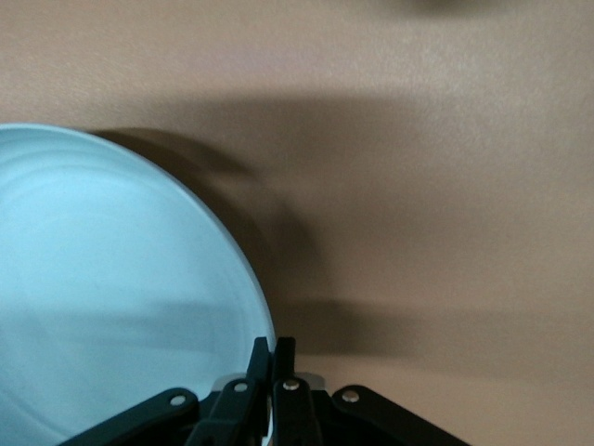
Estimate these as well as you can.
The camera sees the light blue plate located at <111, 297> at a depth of 182 mm.
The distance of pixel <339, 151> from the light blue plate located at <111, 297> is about 135 mm.
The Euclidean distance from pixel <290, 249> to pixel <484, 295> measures 84 mm.
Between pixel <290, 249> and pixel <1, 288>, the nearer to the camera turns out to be pixel <290, 249>.
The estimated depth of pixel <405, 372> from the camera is 166 mm.
